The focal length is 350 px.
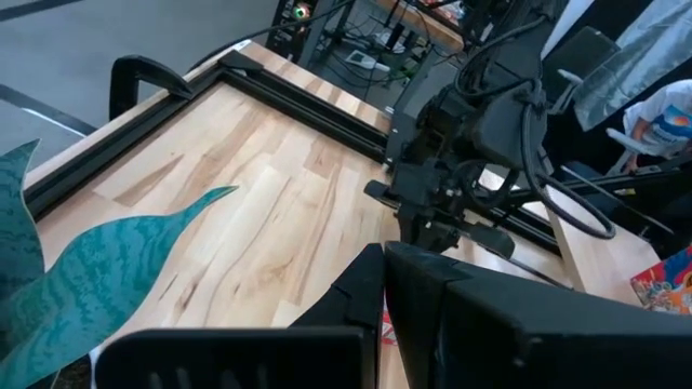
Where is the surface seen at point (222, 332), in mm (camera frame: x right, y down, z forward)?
(-13, 14, 36)

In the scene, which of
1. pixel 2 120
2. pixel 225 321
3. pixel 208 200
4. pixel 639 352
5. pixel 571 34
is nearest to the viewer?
pixel 639 352

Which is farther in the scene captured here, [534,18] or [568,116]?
[568,116]

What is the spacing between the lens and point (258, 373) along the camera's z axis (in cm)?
3.6

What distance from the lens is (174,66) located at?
200.8cm

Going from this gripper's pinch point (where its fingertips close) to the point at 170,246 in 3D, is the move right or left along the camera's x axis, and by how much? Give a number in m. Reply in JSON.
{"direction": "left", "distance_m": 0.077}

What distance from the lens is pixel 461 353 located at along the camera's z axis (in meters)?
0.05

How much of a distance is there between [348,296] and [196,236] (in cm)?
34.3

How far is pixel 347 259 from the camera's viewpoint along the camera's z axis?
0.44 meters

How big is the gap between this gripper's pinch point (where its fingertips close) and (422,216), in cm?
29.7

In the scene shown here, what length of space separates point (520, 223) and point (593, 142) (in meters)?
3.16

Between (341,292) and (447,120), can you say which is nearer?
(341,292)

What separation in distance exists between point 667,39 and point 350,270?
4.02 m

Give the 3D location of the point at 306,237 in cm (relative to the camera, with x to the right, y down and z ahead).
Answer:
(-5.4, 4.9, 43.6)

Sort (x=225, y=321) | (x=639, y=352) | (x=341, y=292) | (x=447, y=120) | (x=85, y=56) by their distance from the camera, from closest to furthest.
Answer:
(x=639, y=352) < (x=341, y=292) < (x=225, y=321) < (x=447, y=120) < (x=85, y=56)

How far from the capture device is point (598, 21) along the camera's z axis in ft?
10.80

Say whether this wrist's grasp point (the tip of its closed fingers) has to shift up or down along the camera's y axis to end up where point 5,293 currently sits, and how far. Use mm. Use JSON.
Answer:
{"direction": "down", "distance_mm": 24}

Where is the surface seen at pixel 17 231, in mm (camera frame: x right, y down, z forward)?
(-149, 15, 156)

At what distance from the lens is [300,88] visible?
646 millimetres

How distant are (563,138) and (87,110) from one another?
3.75 m

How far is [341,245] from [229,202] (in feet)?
0.48

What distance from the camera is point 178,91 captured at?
47.6cm

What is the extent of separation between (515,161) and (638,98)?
3.58 metres

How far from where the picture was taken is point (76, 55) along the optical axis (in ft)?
5.62

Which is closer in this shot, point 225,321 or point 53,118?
point 225,321

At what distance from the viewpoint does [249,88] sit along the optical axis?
23.00 inches

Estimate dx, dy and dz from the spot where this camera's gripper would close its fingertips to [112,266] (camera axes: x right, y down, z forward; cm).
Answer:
(-10.3, 0.8, 2.7)
